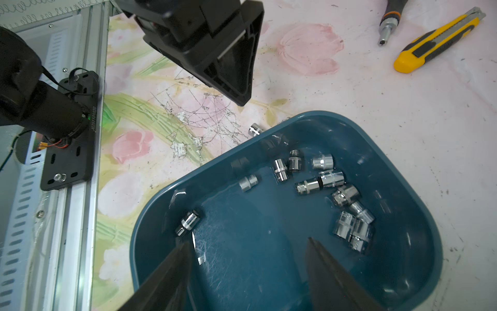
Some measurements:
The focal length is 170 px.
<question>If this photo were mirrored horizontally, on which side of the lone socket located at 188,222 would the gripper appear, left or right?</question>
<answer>Left</answer>
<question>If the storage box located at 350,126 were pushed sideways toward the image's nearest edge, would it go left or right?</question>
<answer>Right</answer>
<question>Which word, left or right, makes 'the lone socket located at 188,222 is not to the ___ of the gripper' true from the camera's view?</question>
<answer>Right</answer>
